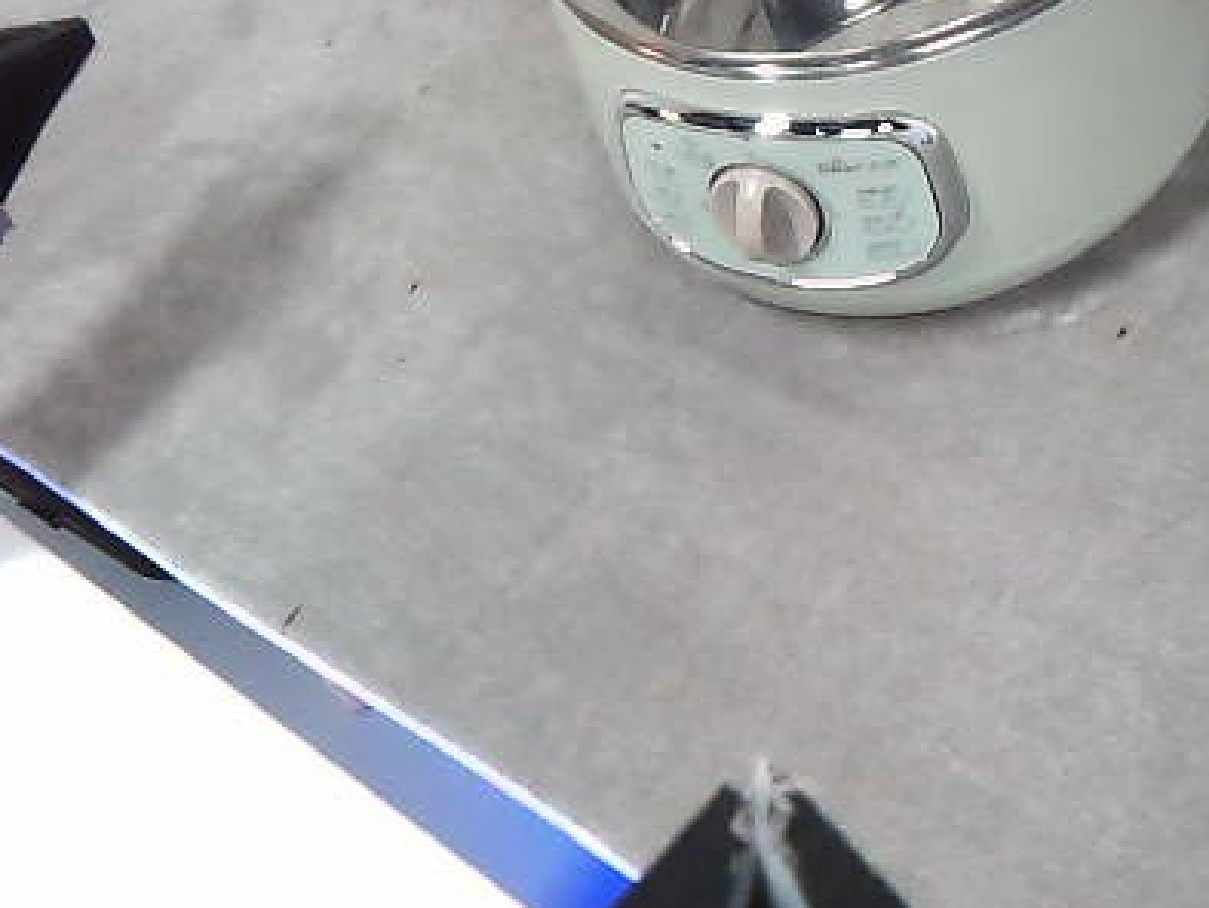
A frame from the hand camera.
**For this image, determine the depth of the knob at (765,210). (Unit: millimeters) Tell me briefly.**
The camera is separated from the knob at (765,210) by 442 millimeters.

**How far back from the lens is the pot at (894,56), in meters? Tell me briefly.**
From the viewpoint of this photo, the pot at (894,56) is 0.404 meters away.

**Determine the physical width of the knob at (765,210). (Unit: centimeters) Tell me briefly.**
From the image, the width of the knob at (765,210) is estimated at 3.9 centimeters.

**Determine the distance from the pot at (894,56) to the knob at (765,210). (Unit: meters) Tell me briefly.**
Going straight from the pot at (894,56) to the knob at (765,210) covers 0.064 meters.

